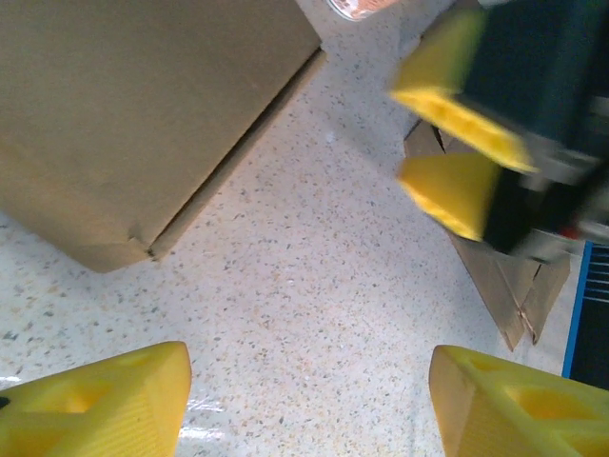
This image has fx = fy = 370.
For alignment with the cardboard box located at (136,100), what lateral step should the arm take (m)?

left 0.075

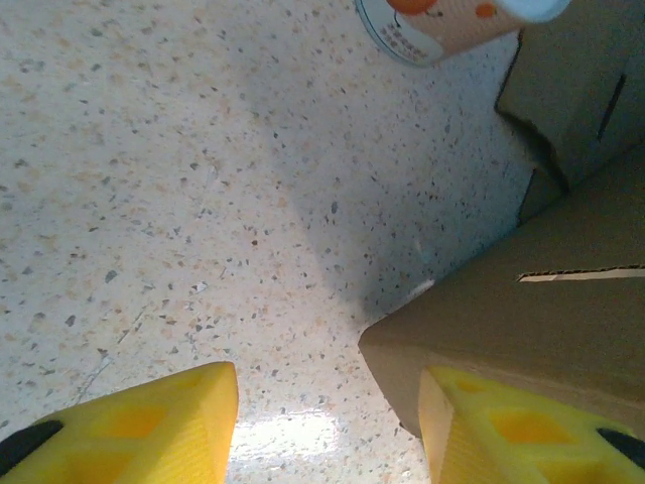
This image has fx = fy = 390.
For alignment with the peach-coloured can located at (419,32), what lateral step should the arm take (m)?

right 0.039

